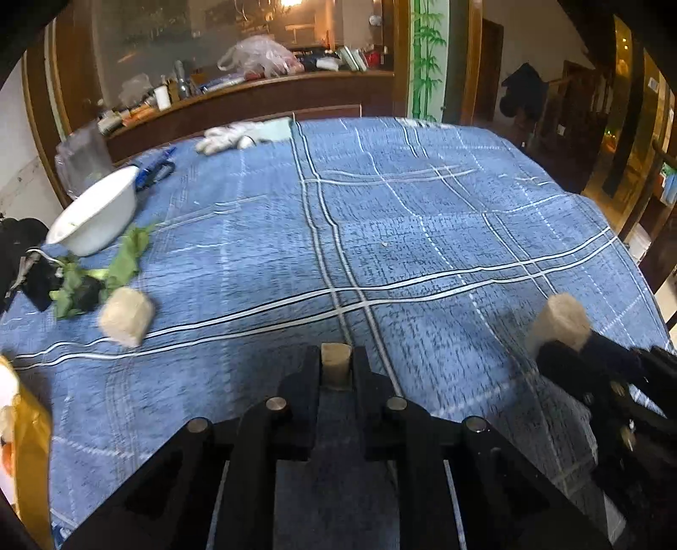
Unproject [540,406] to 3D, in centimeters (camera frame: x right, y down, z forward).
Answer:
(11.1, 6.5, 9.8)

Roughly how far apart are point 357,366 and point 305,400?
0.087ft

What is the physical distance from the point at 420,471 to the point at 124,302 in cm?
17.0

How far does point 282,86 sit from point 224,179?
0.47m

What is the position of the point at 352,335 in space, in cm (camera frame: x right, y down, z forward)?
(0.8, 2.6, 13.5)

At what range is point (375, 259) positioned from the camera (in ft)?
0.56

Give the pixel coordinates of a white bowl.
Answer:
[97, 215]

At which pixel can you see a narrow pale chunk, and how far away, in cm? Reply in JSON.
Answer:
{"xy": [335, 372], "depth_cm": 10.7}

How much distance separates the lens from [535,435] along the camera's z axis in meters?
0.09

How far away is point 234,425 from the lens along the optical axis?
0.225 ft

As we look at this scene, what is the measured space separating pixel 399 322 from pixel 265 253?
0.10 metres

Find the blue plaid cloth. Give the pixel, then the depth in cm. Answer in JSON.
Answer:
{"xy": [423, 211], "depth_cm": 20.6}

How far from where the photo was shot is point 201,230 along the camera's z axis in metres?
0.20

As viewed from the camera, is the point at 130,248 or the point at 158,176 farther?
the point at 158,176

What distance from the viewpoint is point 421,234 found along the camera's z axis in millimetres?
187

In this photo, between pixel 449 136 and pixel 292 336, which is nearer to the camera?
pixel 292 336

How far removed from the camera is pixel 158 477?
0.136 ft

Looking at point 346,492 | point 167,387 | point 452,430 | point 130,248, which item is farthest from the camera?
point 130,248

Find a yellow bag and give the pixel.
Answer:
[26,444]

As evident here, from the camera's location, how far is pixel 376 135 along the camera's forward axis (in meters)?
0.31

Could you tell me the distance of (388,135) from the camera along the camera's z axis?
31.3 cm
